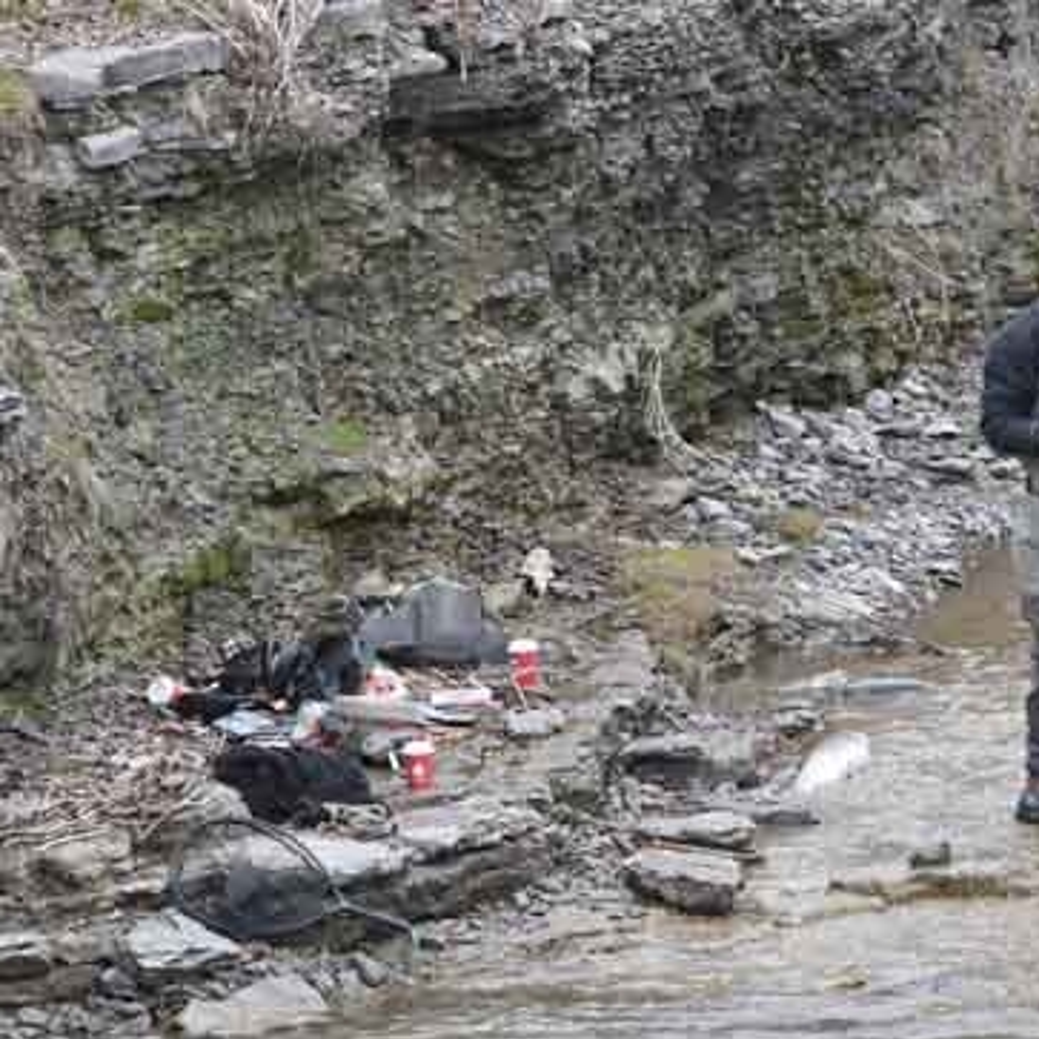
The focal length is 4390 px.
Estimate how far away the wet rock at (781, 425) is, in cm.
2240.5
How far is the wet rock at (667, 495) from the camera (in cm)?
2025.2
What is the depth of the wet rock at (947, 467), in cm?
2208.5
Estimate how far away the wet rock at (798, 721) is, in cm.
1663.2
